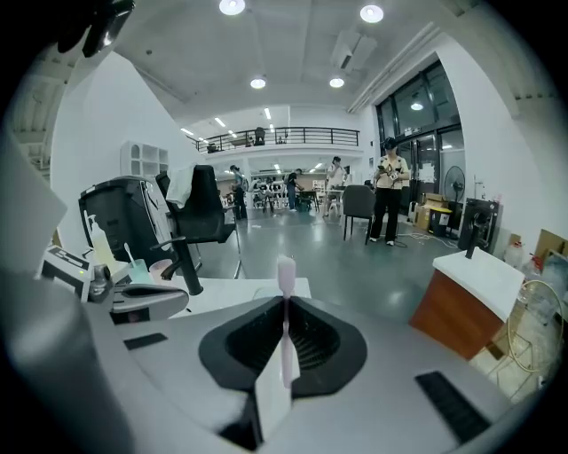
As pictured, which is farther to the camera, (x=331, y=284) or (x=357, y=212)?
(x=357, y=212)

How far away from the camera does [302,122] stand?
4784 mm

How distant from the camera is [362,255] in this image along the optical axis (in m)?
1.449

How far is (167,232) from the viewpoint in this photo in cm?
127.0

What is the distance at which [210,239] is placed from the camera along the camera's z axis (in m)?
0.959

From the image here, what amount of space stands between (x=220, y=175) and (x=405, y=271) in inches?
247.96

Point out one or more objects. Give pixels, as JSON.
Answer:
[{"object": "toothbrush", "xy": [286, 328]}]

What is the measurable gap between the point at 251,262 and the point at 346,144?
601.8 cm

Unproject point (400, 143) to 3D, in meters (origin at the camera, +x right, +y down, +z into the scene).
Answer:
(3.572, -2.745, 3.048)

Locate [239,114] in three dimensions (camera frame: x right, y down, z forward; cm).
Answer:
(-214.2, -497.2, 454.3)

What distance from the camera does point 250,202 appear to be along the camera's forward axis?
17.010 ft

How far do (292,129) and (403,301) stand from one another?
633.1 cm

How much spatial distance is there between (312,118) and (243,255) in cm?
612.6

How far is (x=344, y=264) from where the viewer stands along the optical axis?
1.311m

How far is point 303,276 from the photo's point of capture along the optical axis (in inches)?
46.03

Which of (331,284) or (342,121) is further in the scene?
(342,121)

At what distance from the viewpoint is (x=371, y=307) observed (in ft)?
2.485

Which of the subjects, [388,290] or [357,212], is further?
[357,212]
